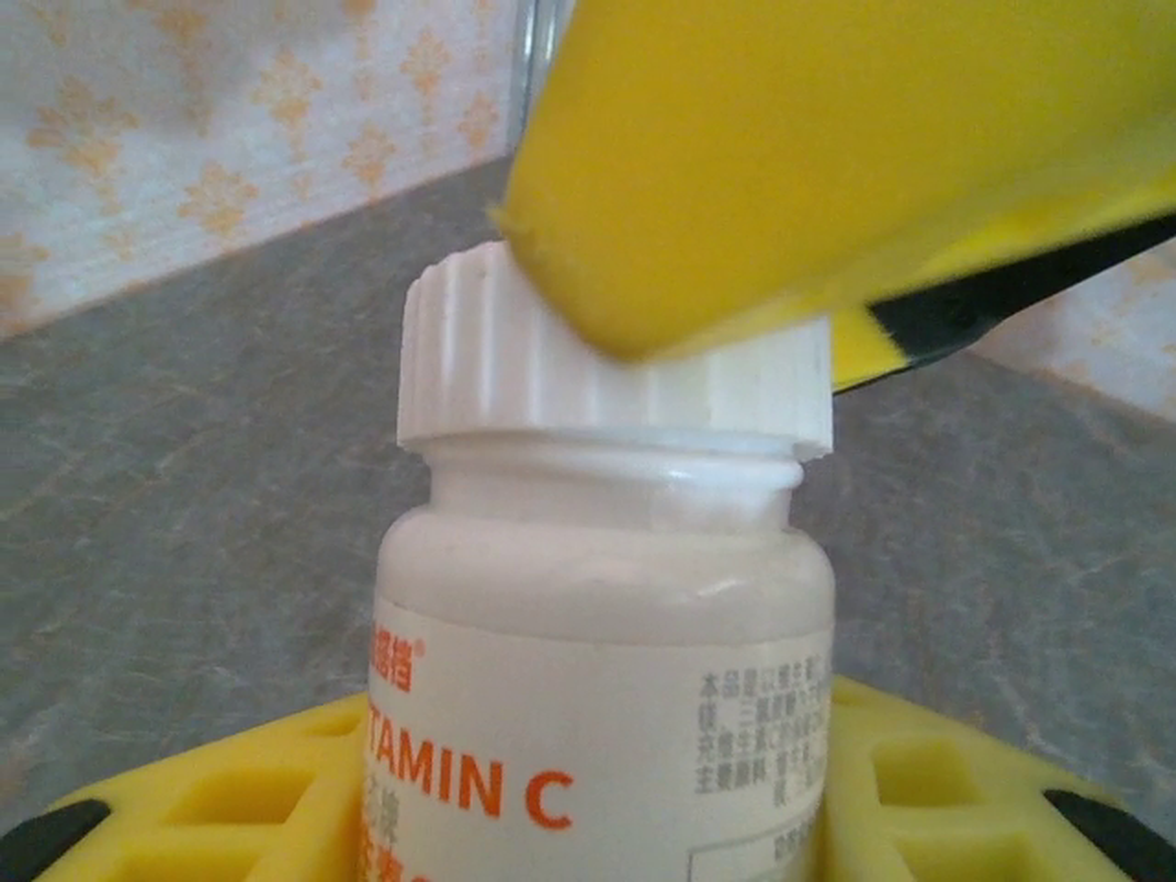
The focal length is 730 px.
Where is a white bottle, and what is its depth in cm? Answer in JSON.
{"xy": [601, 642], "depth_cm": 5.2}
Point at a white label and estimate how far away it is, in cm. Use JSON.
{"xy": [528, 757], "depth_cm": 5.3}
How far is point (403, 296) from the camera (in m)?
0.51
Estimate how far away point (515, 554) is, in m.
0.06
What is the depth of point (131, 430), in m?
0.37
